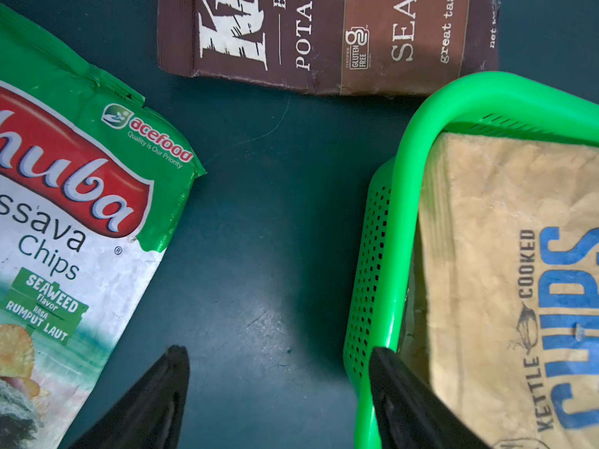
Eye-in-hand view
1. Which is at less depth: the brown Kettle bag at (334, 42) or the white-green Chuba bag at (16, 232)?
The white-green Chuba bag is in front.
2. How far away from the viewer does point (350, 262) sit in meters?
It's roughly 0.242 m from the lens.
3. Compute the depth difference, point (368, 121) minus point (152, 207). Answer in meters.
I'd say 0.073 m.
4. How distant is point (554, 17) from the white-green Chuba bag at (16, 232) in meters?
~0.527 m
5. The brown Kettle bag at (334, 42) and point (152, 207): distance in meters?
roughly 0.188 m
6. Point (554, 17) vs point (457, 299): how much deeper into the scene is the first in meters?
I'd say 0.138 m.
